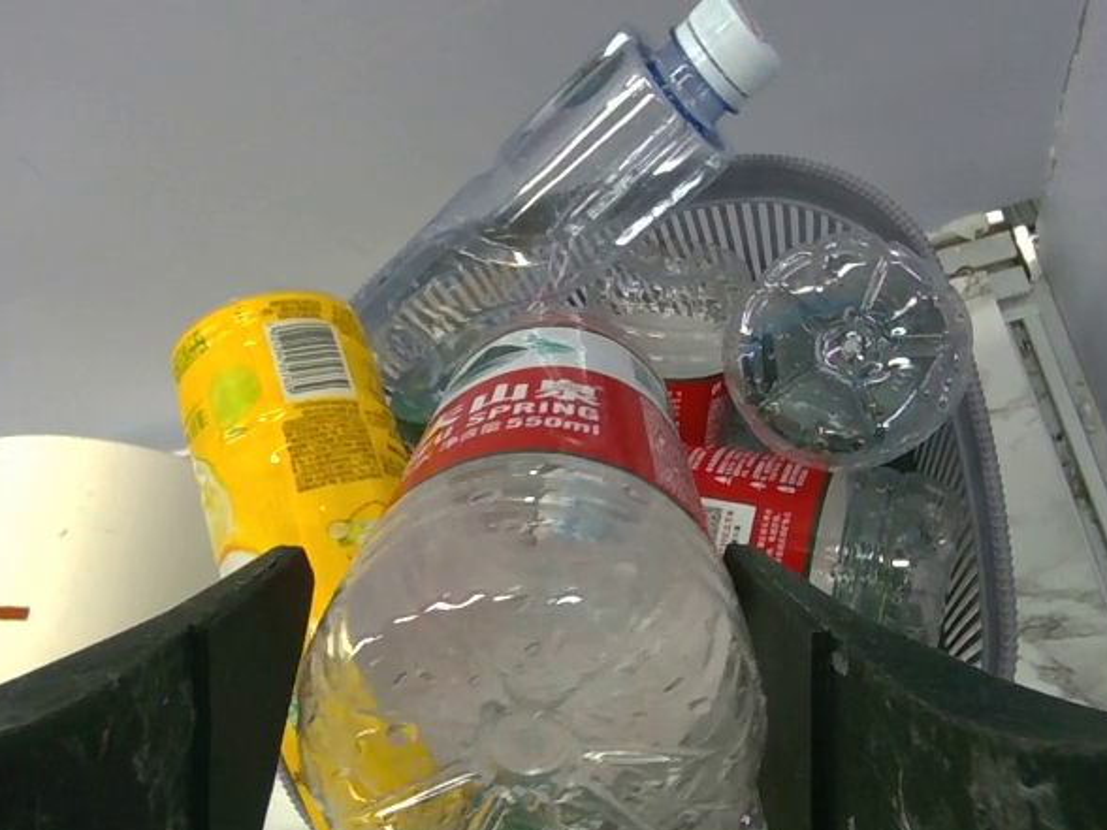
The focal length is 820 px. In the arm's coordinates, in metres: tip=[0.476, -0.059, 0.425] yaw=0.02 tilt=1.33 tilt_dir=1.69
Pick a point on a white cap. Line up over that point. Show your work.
White cap: pixel (750, 74)
Where the gripper would land: (510, 557)
Offset right in the image: about 0.053 m
Offset up in the image: about 0.151 m
Image right, in the arm's axes = (cos(yaw), sin(yaw)) = (cos(0.02), sin(0.02)) = (1.000, 0.020)
Image up, in the arm's axes = (-sin(yaw), cos(yaw)) = (-0.020, 1.000)
Move = offset right * image right + offset up * image up = 0.053 * (1.000, 0.020) + 0.151 * (-0.020, 1.000) = (0.050, 0.152) m
Target = tip + move = (0.476, -0.059) + (0.050, 0.152) = (0.526, 0.093) m
Distance to move = sqrt(0.050^2 + 0.152^2) = 0.160 m
Already lined up (within 0.02 m)? 0.160 >= 0.02, so no
